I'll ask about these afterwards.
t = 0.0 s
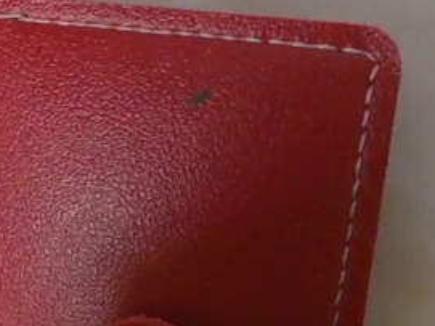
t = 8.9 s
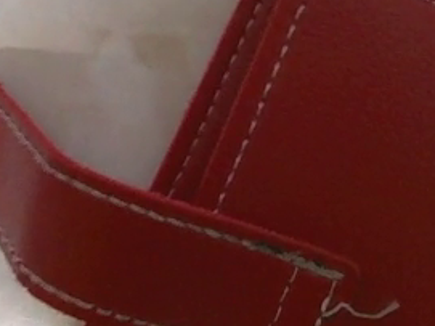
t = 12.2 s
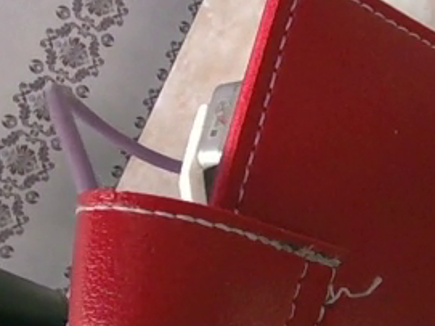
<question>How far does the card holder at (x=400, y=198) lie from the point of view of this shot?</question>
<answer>112 millimeters</answer>
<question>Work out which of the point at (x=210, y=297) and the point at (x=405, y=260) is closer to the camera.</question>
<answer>the point at (x=210, y=297)</answer>
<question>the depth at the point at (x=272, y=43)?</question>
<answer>95 millimeters</answer>
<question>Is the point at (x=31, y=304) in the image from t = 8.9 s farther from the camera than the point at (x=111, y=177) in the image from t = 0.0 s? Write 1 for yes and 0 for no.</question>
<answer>1</answer>
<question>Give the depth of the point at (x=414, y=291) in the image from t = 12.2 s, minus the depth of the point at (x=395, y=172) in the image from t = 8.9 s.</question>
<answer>29 millimeters</answer>
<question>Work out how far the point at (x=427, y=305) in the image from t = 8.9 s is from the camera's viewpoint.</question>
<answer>92 millimeters</answer>
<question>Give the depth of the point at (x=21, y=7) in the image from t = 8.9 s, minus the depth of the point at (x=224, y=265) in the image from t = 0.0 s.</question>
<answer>27 millimeters</answer>
